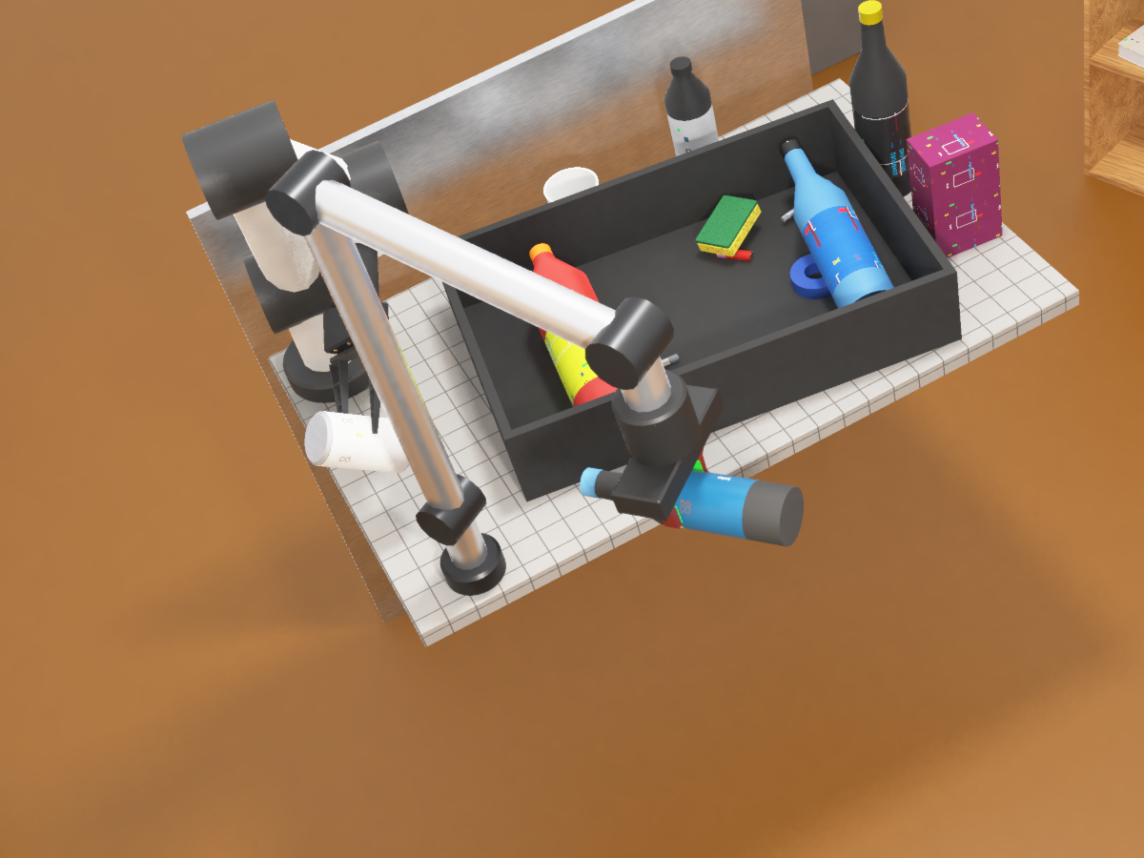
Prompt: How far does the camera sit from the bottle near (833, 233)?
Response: approx. 7.8 feet

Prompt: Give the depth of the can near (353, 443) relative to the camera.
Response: approx. 7.1 feet

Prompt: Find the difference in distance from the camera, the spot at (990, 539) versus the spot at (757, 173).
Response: approx. 1.7 feet

